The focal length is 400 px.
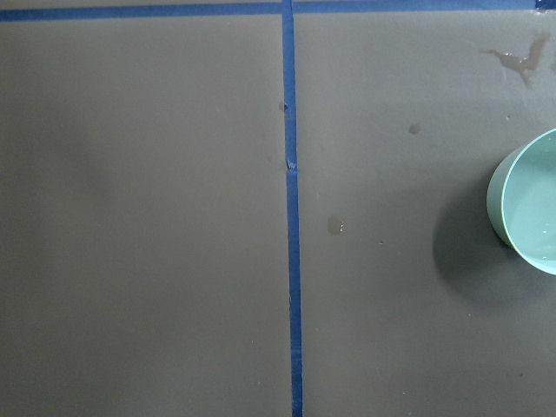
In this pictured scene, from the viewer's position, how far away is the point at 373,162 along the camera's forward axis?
347 mm

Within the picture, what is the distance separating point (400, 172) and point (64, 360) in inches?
13.23

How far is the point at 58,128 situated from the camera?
13.35 inches

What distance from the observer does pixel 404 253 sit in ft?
1.160

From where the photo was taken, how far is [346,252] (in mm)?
352

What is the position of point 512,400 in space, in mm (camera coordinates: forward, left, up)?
(366, -213, -172)

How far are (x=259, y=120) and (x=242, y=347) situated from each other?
0.198 metres

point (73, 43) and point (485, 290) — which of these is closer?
point (73, 43)

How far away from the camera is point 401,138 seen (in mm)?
346

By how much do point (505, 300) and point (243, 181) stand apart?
0.834 feet

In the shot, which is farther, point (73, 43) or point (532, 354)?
point (532, 354)

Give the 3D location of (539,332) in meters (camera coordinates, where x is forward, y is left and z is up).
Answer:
(0.361, -0.235, -0.109)

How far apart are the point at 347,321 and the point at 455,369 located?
0.109 meters

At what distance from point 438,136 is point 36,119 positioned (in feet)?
1.118

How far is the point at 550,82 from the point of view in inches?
13.57

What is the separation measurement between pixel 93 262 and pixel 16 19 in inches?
8.34

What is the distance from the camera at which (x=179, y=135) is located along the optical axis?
0.341 meters

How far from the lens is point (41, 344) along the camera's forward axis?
13.88 inches

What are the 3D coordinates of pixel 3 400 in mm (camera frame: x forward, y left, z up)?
(356, 244, -168)

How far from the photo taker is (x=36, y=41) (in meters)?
0.334
